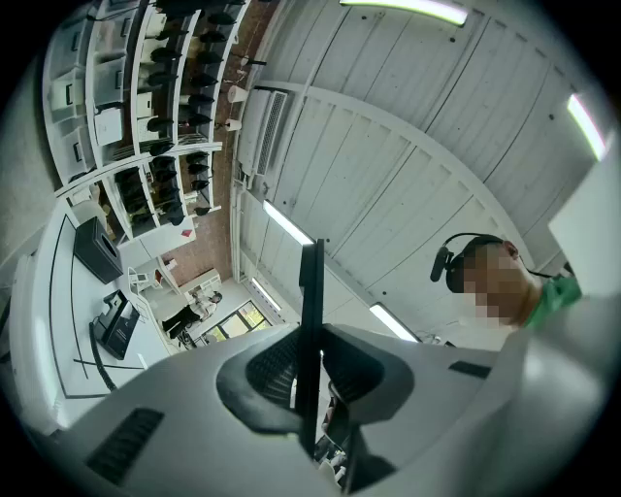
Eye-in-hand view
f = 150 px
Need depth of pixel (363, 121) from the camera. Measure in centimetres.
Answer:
Close to 132.1 centimetres.
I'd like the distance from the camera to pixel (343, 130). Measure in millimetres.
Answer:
Close to 1500 millimetres.
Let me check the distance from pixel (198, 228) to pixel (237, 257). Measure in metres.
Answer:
My estimate is 1.587 metres.
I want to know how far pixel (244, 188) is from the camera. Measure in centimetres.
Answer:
Its depth is about 271.0 centimetres.
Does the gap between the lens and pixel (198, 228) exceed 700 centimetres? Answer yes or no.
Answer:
No
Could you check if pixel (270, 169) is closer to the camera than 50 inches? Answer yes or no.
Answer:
No
